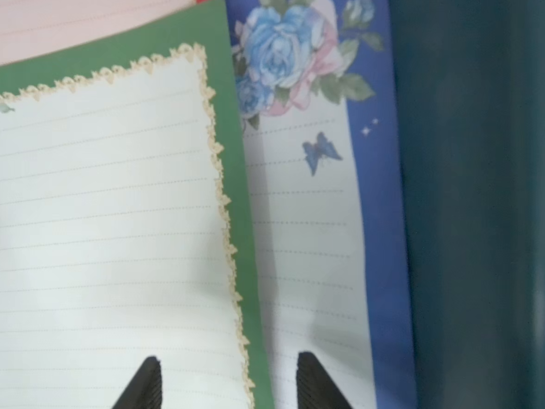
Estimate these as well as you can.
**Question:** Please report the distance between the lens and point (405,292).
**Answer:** Close to 0.095 metres.

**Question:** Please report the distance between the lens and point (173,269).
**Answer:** Close to 0.113 metres.

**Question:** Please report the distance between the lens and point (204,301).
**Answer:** Close to 0.114 metres.

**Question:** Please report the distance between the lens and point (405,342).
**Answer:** Close to 0.099 metres.

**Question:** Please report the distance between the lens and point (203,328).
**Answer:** Close to 0.117 metres.

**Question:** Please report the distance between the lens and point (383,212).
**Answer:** Close to 0.091 metres.

